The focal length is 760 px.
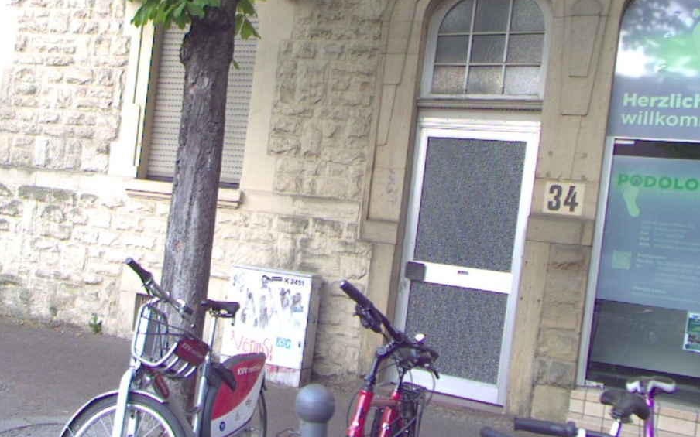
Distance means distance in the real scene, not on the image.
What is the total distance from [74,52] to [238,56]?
4667 mm

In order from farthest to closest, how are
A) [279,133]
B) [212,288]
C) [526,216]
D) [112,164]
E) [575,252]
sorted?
[112,164] > [279,133] > [526,216] > [575,252] > [212,288]

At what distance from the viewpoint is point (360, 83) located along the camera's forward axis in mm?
7232

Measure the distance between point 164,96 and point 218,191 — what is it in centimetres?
439

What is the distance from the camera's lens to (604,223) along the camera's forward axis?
664 cm

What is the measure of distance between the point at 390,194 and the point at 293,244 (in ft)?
3.34

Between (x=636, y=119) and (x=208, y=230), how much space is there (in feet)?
13.6

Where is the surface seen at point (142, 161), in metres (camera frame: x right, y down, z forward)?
(-2.21, -0.59, 7.89)

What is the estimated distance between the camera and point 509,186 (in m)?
6.92

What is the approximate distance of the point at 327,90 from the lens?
7327mm

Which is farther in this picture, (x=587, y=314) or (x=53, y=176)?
(x=53, y=176)

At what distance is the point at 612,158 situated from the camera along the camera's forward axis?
21.8ft

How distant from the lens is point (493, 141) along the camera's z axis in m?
7.00

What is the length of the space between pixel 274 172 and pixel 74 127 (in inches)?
94.7

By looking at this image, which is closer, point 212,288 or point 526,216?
point 212,288

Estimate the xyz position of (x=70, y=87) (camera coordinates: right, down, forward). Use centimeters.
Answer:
(-308, -140, 812)

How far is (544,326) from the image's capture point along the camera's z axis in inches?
256

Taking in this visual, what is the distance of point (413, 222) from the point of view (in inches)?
284

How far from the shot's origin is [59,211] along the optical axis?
7.97m

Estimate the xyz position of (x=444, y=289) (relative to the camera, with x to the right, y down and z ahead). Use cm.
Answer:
(82, 63, 709)

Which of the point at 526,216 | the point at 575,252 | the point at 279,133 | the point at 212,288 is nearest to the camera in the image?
the point at 212,288

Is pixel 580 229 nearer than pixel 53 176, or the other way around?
pixel 580 229

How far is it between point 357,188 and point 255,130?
3.69ft
